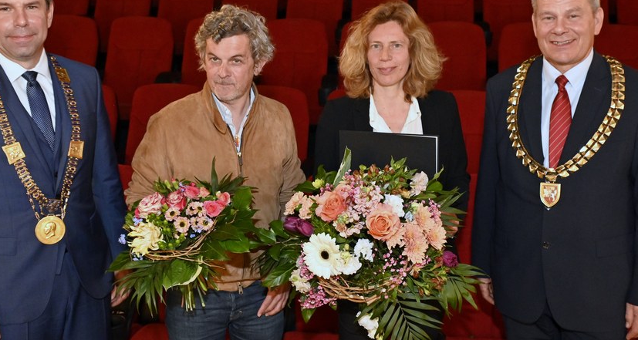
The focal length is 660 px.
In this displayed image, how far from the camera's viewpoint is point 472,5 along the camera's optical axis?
4.98m

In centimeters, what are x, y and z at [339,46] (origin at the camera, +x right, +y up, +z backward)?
(14, 82, -443)

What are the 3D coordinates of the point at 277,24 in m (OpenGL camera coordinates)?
(-0.26, 0.92, -4.20)

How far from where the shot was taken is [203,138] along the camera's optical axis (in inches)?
74.1

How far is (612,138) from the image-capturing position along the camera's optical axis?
182cm

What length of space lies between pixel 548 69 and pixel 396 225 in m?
0.74

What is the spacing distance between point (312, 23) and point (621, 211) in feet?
8.99

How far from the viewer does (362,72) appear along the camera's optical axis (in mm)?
2066

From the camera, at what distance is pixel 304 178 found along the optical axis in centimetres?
206

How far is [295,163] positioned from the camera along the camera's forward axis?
204cm

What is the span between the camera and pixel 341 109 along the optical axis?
2.03 m

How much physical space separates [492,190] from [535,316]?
1.25 ft

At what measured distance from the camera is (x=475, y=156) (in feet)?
10.4

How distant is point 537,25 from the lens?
1.89 m

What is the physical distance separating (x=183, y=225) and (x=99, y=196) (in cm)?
46

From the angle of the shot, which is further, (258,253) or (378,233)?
(258,253)

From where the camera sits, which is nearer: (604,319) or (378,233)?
(378,233)

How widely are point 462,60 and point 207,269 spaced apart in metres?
2.88

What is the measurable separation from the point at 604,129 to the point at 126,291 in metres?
1.37

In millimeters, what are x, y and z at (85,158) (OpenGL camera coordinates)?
(-639, 32, -1792)

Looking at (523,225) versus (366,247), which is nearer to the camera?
(366,247)
